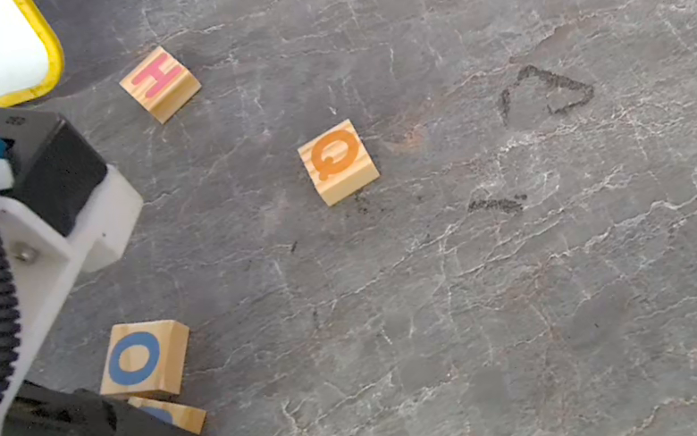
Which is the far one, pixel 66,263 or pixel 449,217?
Of the two, pixel 66,263 and pixel 449,217, the farther is pixel 449,217.
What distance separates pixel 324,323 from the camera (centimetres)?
Seen from the camera, pixel 324,323 lies at a depth of 29.2 centimetres.
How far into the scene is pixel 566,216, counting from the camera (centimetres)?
Along the camera's viewing axis, pixel 566,216 is 27.2 centimetres out.
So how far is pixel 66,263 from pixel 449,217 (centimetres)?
Between pixel 66,263 and pixel 449,217, the distance is 16.1 centimetres.
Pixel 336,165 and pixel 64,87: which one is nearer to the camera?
Comparing pixel 336,165 and pixel 64,87, the smaller distance from the camera belongs to pixel 336,165.
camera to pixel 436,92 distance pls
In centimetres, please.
The distance from the camera to pixel 436,92 is 32.6 centimetres.
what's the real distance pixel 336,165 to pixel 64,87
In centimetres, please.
The distance from pixel 336,165 to pixel 64,87 is 19.6 centimetres.
